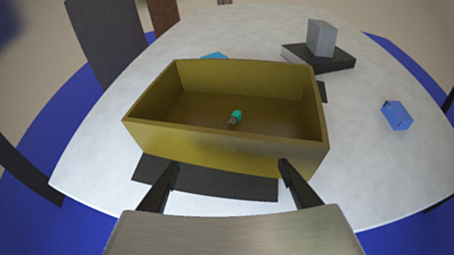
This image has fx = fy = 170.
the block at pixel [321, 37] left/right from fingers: right 9.5 inches
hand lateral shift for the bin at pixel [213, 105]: left 1.0 inches
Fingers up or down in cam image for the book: up
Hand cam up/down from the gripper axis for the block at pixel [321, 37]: up
